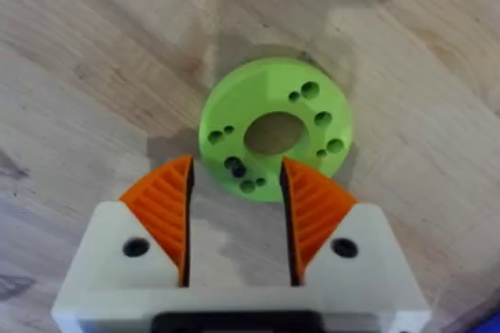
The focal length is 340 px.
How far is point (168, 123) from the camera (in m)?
0.209
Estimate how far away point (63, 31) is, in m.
0.181
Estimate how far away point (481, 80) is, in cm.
20.2
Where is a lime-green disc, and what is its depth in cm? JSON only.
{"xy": [276, 84], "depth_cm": 17.9}
